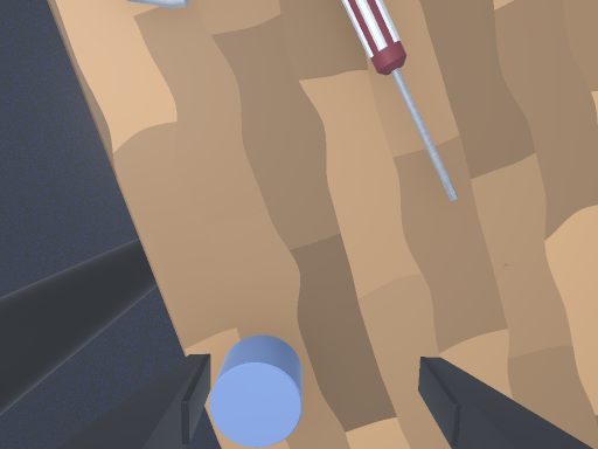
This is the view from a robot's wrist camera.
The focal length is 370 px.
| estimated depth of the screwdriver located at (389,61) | 0.169m |
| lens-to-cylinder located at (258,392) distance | 0.176m |
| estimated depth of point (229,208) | 0.195m |
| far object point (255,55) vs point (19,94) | point (19,94) |
